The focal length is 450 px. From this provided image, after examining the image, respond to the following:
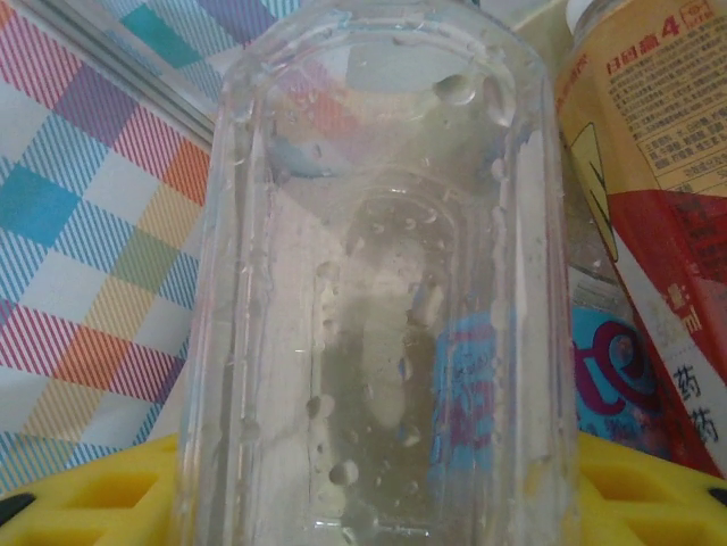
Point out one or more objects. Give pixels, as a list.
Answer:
- clear bottle (375, 286)

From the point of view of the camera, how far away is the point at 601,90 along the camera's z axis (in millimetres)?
128

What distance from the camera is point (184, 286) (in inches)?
31.63

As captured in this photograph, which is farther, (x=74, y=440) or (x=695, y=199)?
(x=74, y=440)

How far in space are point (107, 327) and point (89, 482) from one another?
74.7 cm

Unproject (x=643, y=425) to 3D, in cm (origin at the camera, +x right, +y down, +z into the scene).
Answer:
(7.1, 3.8, 11.1)

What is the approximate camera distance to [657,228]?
0.106 metres

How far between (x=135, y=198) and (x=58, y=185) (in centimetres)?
10.9

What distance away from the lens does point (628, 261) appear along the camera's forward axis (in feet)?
0.373

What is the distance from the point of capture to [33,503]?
0.061 metres

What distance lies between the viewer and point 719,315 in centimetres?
9.1

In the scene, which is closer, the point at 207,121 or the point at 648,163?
the point at 648,163

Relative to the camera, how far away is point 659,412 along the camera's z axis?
112 mm

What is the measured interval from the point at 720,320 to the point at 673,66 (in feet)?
0.223

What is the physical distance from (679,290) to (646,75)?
61mm

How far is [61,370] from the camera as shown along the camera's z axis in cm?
67.8

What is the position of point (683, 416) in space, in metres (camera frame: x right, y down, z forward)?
(0.071, 0.031, 0.096)

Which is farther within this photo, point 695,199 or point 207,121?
point 207,121
